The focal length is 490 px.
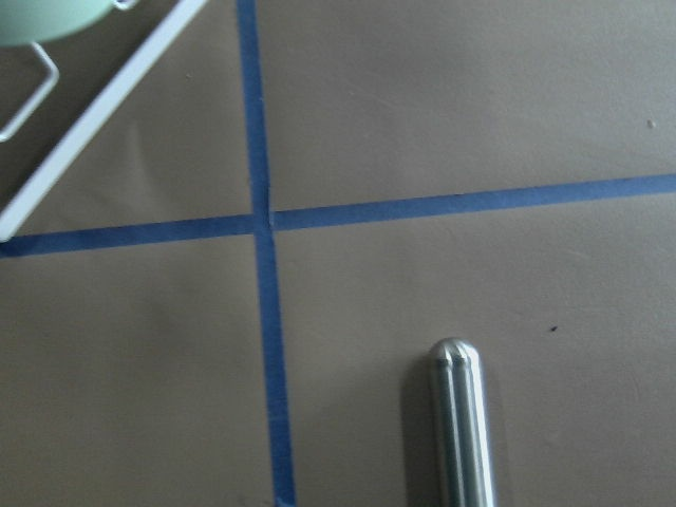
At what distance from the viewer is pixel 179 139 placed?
0.244 meters

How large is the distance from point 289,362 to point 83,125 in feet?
0.500

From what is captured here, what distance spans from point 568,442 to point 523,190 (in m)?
0.124

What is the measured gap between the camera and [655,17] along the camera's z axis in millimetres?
267

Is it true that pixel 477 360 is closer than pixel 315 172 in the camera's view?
Yes

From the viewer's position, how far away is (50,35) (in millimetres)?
156

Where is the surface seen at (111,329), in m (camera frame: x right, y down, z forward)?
(-0.106, 0.034, 0.230)

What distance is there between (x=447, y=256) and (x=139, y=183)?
0.155 m

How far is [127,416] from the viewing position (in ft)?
0.738

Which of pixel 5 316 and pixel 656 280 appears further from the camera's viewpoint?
pixel 656 280

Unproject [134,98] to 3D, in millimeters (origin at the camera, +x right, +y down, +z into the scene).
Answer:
(-102, -79, 245)

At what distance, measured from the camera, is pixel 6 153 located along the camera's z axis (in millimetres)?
236

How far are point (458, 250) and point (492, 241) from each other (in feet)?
0.059

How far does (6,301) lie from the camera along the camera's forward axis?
0.750ft

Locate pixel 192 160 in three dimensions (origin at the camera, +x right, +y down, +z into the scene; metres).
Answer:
(-0.072, -0.048, 0.243)

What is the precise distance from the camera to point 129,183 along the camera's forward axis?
239 millimetres

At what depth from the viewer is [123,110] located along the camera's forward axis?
0.244 meters

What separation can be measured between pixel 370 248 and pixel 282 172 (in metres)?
0.058

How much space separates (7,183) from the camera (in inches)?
9.24

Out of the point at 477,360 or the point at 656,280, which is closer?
the point at 477,360

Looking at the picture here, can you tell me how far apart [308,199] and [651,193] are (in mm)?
177
